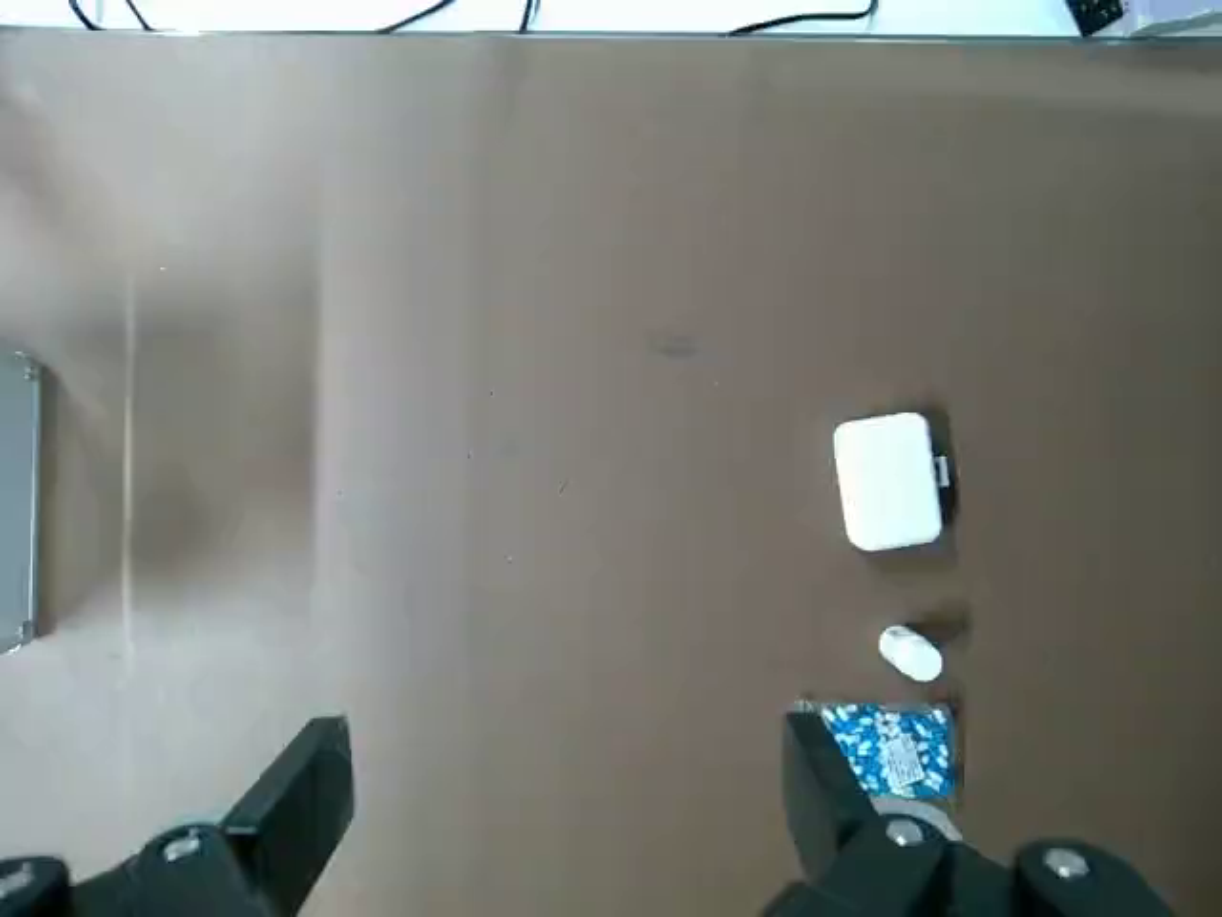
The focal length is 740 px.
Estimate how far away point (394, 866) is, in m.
0.643
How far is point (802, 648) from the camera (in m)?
0.639
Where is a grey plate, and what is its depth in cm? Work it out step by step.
Pixel: (20, 371)
Edge pixels: (21, 354), (21, 644)
Apparent size = 644 − 354 = 290 px
Physical size ≈ 24.3 cm
Depth = focal length × physical size / apparent size = 740 × 24.3 / 290 = 62.0 cm
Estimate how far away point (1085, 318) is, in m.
0.632
